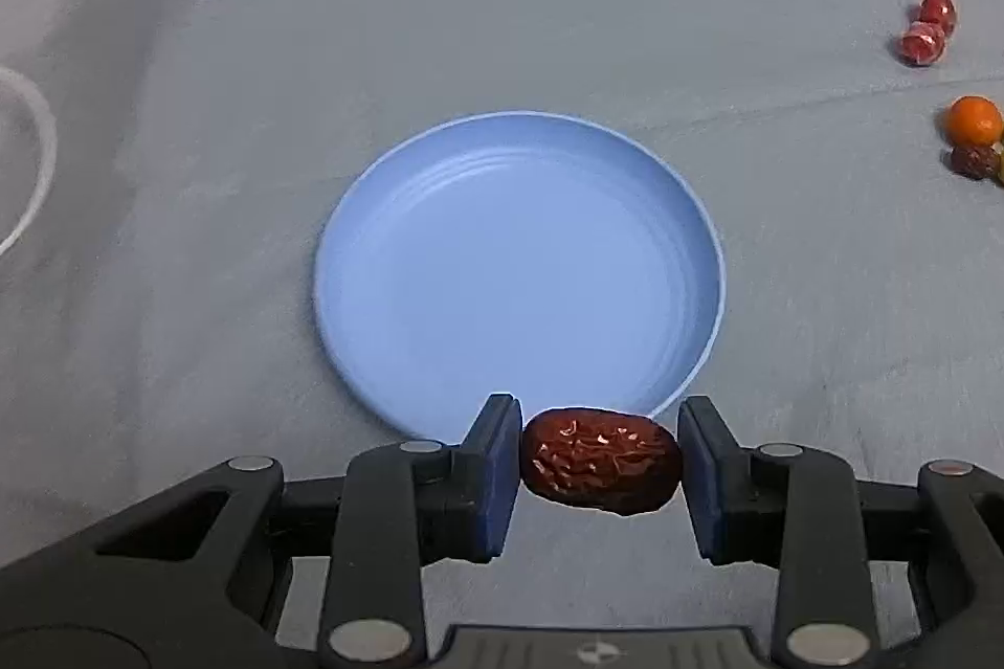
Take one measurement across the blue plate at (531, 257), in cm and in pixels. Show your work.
Actual size ≈ 20.1 cm
Opposite edges: (314, 301), (718, 244)
Size in the image = sqrt((718 - 314)^2 + (301 - 244)^2) = 408 px
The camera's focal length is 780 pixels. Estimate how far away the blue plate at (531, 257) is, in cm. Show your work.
Depth = focal length * actual size / size in the image = 780 * 20.1 / 408 = 38.4 cm
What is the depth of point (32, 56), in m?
0.30
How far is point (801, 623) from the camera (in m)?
0.06
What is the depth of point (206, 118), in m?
0.44
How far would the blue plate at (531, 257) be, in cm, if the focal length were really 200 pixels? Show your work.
Depth = focal length * actual size / size in the image = 200 * 20.1 / 408 = 9.9 cm
